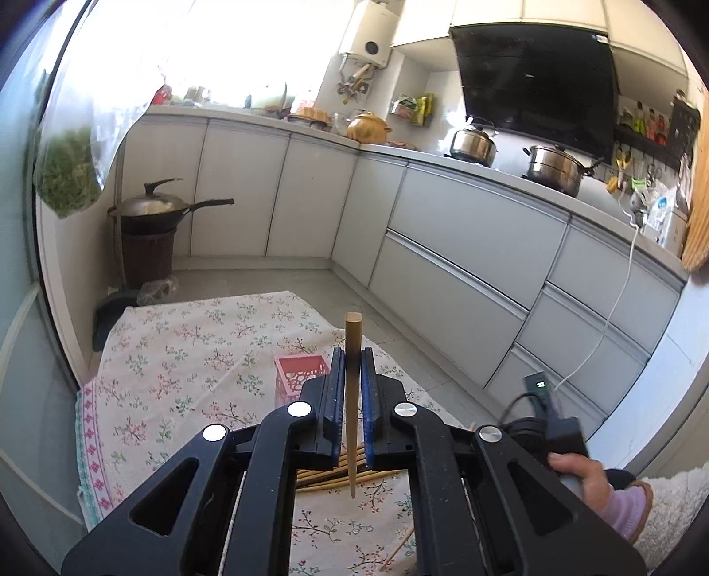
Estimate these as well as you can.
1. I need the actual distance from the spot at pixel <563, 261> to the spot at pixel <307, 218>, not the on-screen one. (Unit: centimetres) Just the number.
119.5
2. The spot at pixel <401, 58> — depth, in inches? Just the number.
54.0
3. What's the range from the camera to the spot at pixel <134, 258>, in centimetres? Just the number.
76.6
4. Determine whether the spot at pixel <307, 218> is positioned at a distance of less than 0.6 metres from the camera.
No
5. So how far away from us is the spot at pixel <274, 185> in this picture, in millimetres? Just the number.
1208
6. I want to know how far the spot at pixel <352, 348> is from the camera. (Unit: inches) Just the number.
4.7
